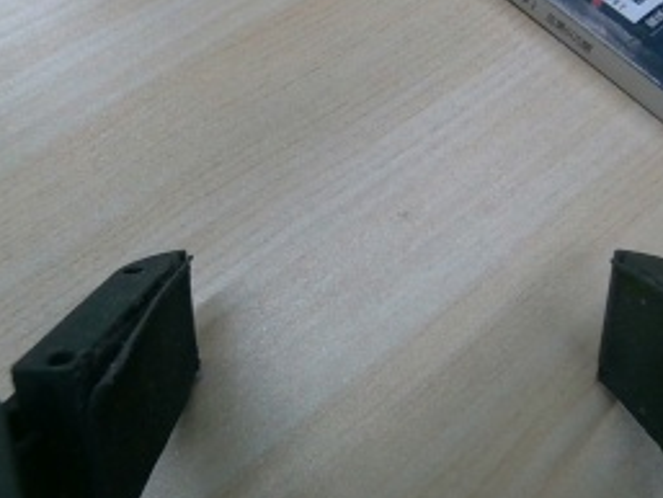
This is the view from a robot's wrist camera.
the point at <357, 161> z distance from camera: 12.1cm
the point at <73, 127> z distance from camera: 12.7cm
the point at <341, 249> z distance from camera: 11.4cm
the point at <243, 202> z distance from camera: 11.8cm
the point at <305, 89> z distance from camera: 12.9cm
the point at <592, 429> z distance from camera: 9.9cm
